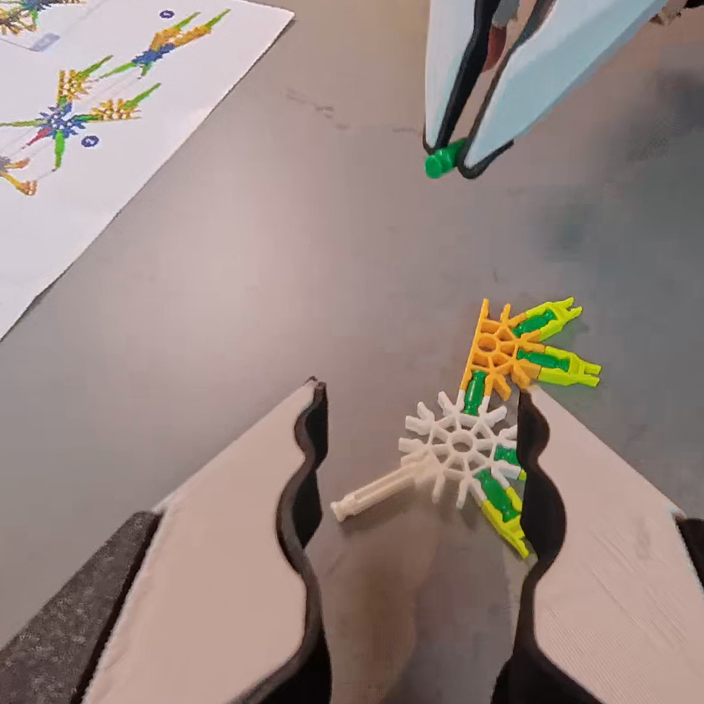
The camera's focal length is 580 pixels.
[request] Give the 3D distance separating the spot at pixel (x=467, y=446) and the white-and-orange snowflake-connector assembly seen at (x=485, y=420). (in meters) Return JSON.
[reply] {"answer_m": 0.01}
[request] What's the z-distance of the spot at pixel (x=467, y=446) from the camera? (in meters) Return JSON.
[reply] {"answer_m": 0.18}
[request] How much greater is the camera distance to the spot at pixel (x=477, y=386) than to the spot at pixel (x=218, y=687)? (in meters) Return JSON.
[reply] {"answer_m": 0.12}
